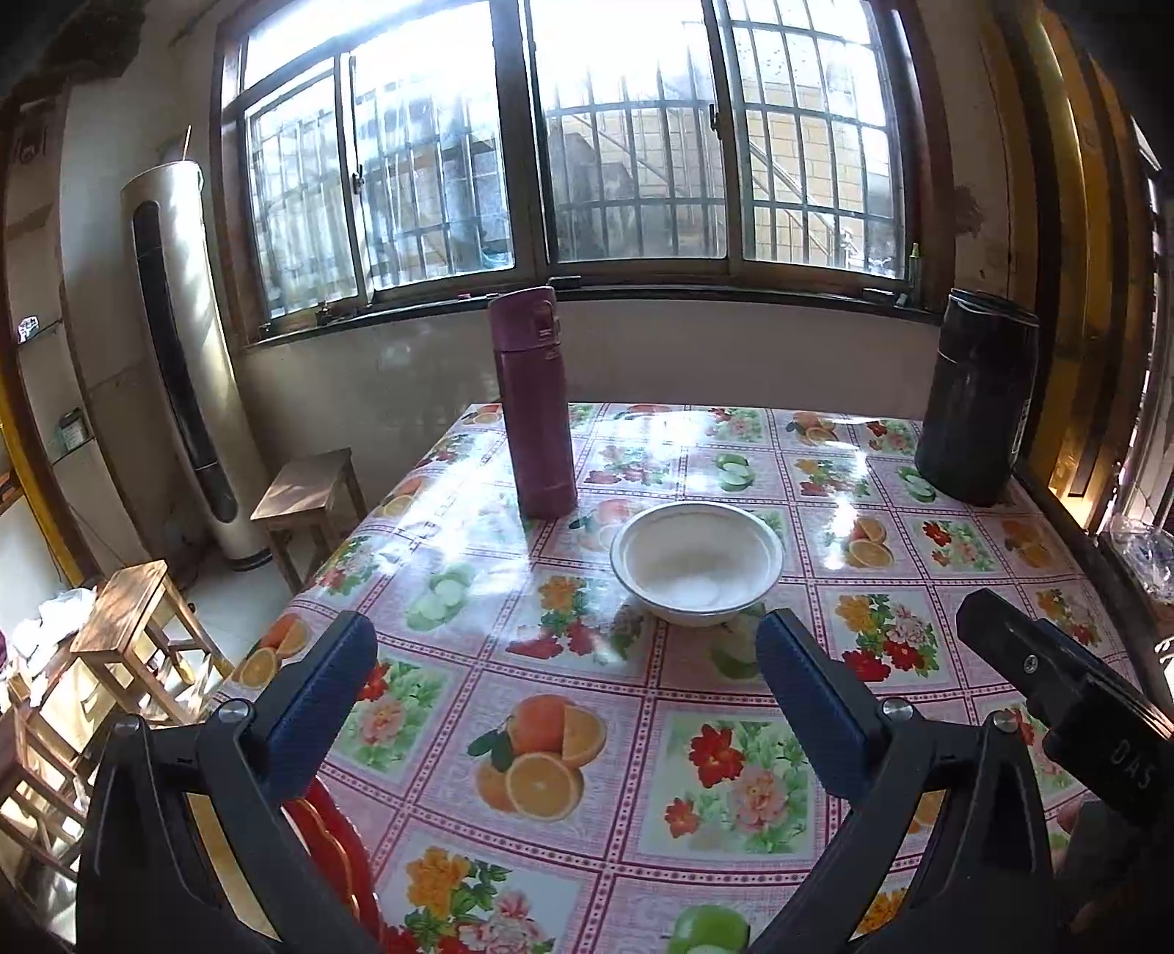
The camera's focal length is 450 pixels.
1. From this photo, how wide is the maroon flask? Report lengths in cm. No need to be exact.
about 6 cm
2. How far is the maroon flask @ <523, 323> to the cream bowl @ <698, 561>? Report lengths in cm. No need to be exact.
about 25 cm
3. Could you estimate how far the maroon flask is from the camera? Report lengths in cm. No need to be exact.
about 36 cm
